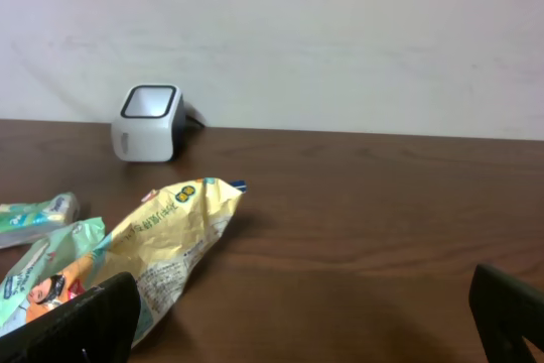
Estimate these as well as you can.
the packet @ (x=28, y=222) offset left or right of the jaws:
left: 27 centimeters
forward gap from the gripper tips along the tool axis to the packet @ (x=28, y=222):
20 centimeters
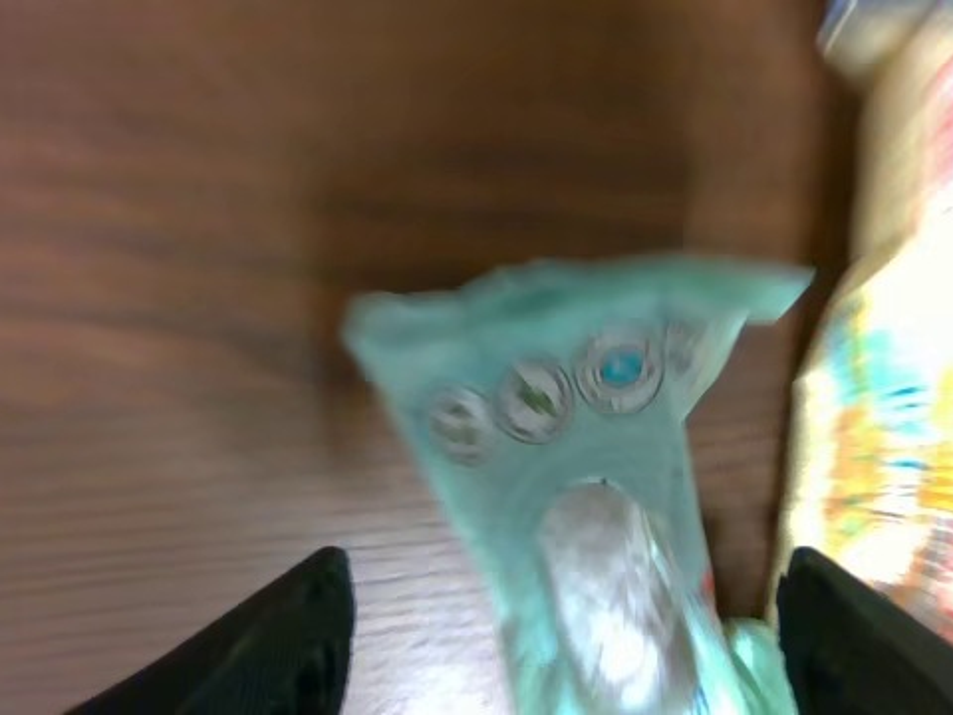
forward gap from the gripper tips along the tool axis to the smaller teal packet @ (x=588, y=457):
2 centimeters
